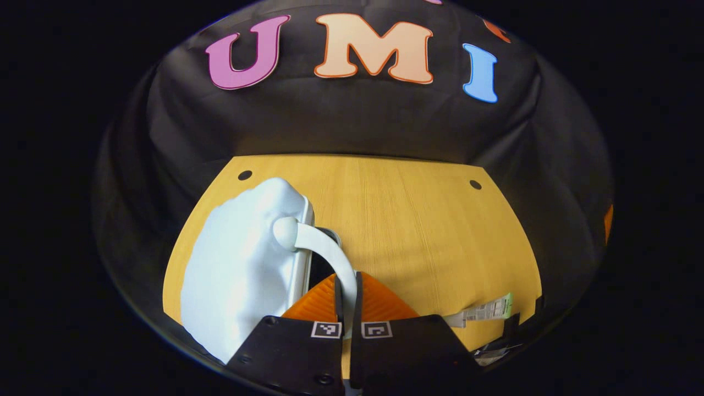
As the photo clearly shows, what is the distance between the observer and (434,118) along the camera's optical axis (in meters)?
0.461

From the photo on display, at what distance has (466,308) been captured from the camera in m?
0.263

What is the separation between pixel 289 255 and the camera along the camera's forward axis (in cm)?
14.7

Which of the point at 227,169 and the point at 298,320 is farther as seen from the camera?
the point at 227,169

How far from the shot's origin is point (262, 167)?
1.798 feet

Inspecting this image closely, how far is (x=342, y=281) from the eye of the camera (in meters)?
0.121

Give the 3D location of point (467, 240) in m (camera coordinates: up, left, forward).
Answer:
(-0.114, -0.308, 0.387)

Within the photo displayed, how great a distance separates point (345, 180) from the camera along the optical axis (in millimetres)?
516

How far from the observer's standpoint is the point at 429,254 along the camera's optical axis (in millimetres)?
361

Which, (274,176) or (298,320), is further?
(274,176)

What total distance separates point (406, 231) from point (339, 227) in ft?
0.528

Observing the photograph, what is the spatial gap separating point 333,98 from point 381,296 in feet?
1.721

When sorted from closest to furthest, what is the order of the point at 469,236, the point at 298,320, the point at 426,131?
1. the point at 298,320
2. the point at 469,236
3. the point at 426,131

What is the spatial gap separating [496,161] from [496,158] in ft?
0.051

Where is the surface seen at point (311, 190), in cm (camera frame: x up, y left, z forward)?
(3.9, 11.3, 48.3)

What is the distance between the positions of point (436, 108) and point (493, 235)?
1.559 feet

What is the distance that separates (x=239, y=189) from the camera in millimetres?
474

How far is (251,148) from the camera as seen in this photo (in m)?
0.560

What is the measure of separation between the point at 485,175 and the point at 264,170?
869 millimetres

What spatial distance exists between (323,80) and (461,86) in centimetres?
41.8

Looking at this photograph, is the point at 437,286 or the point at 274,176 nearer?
the point at 437,286

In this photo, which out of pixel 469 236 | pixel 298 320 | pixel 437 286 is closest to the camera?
pixel 298 320

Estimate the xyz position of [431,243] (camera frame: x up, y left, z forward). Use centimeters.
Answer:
(-11.2, -19.2, 38.2)
